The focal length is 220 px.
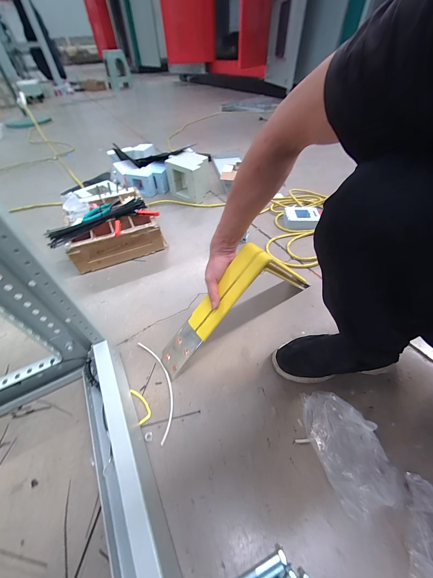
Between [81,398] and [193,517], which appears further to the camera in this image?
[81,398]

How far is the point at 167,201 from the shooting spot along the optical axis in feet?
3.422

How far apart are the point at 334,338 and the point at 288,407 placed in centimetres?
17.7

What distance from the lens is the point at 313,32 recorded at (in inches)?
61.98

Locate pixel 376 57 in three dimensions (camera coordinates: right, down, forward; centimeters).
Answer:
(11.5, -16.7, 15.9)

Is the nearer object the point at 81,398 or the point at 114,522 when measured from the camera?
the point at 114,522

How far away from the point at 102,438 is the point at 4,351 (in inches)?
15.12

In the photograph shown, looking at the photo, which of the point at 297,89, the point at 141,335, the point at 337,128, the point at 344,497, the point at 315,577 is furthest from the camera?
the point at 141,335

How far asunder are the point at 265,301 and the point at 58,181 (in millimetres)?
1349

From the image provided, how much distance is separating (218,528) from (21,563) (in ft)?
0.935

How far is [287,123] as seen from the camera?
11.06 inches

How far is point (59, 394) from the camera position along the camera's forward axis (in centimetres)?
46.8

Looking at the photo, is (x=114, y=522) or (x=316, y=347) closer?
(x=114, y=522)

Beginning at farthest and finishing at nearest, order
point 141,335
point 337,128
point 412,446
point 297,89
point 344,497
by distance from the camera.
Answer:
point 141,335 > point 412,446 > point 344,497 > point 297,89 > point 337,128

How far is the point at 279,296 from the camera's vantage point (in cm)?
63.8

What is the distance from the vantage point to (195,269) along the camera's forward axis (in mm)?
733

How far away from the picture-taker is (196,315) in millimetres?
465

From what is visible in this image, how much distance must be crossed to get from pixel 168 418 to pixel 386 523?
0.374 m

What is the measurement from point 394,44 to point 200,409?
0.528 metres

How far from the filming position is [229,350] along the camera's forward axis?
0.528 m

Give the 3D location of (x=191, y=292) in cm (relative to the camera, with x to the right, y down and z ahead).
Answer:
(-7.4, 1.2, 66.1)

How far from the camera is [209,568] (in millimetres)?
307

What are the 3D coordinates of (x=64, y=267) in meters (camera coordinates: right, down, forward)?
(-0.521, -0.075, 0.757)
